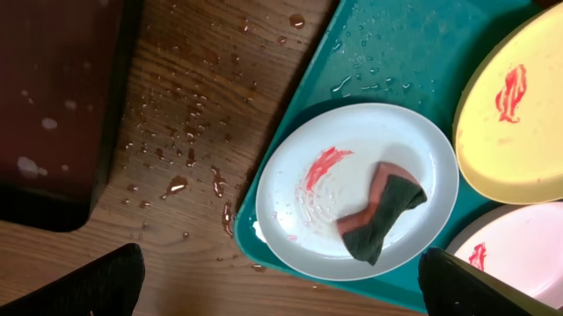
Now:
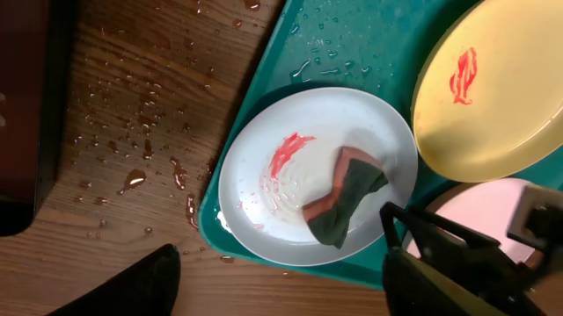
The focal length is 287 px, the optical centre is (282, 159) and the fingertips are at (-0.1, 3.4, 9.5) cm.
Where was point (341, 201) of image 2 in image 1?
[377, 216]
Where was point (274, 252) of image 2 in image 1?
[306, 264]
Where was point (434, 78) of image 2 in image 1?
[479, 95]
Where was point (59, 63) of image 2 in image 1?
[120, 76]
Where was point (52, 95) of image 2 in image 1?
[112, 105]
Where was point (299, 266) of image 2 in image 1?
[330, 280]
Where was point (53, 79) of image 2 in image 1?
[114, 91]
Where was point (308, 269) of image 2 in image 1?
[339, 283]
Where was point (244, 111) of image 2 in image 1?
[284, 124]
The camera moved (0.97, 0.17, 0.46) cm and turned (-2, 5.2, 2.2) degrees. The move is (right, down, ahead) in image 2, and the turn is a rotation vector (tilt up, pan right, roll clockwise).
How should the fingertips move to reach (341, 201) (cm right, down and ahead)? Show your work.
Same point in image 1: (377, 216)
Lens distortion: small
With the camera's turn undone = (377, 216) rotated by (2, -5.2, -2.2) degrees = (350, 201)
Disparity in x = 350 − 341 = 9 px, too small to triangulate
Depth ≈ 26.5 cm
Right of the camera = (x − centre x) × depth ÷ focal length = (341 − 282) × 26.5 ÷ 287 = 5.4 cm
Down from the camera = (y − centre y) × depth ÷ focal length = (201 − 159) × 26.5 ÷ 287 = 3.9 cm
From the fingertips = (right, down, depth) − fingertips = (5.4, 3.9, 26.5) − (-0.1, 3.4, 9.5) = (5.5, 0.5, 17.0) cm
Between the fingers? no
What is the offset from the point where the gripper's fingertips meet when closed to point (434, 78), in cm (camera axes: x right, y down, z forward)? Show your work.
Same point in image 1: (479, 95)
Lens distortion: small
With the camera's turn undone = (479, 95) rotated by (2, -5.2, -2.2) degrees = (442, 82)
Disparity in x = 442 − 434 = 8 px, too small to triangulate
Depth ≈ 24.6 cm
Right of the camera = (x − centre x) × depth ÷ focal length = (434 − 282) × 24.6 ÷ 287 = 13.0 cm
Down from the camera = (y − centre y) × depth ÷ focal length = (78 − 159) × 24.6 ÷ 287 = -6.9 cm
From the fingertips = (right, down, depth) − fingertips = (13.0, -6.9, 24.6) − (-0.1, 3.4, 9.5) = (13.1, -10.3, 15.1) cm
Between the fingers? no
